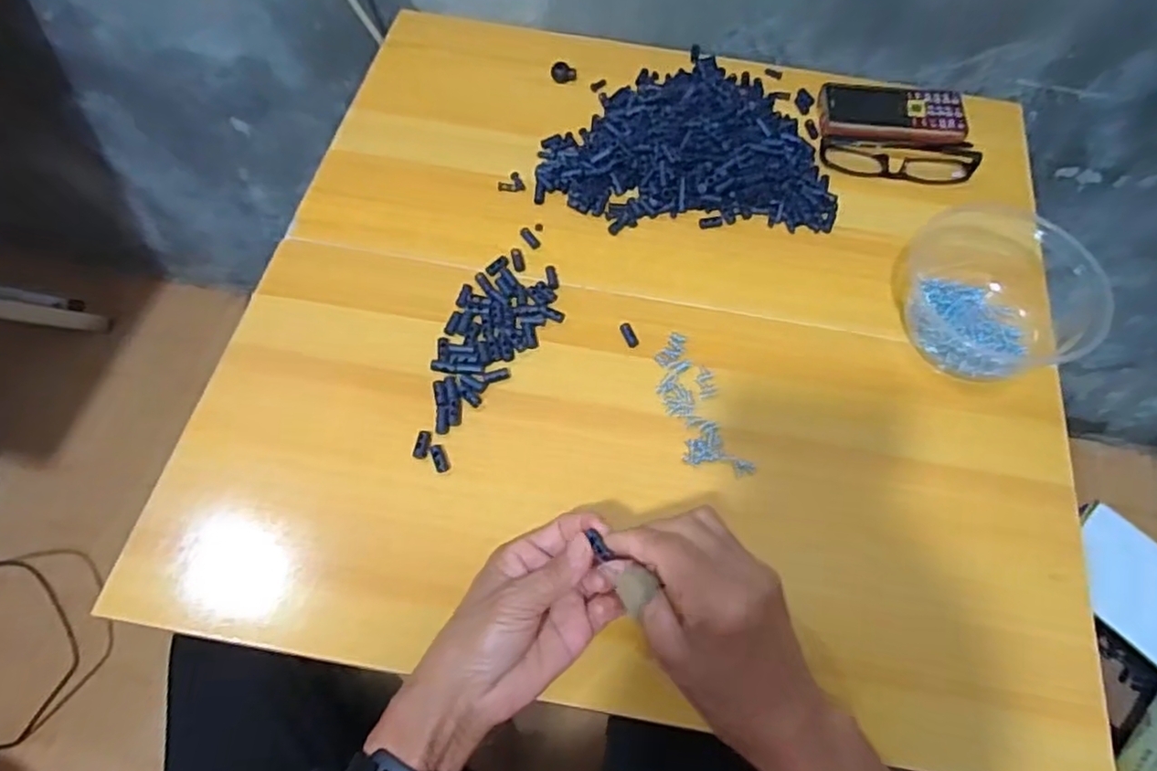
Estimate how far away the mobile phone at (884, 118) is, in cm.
58.5
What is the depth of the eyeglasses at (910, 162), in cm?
57.5
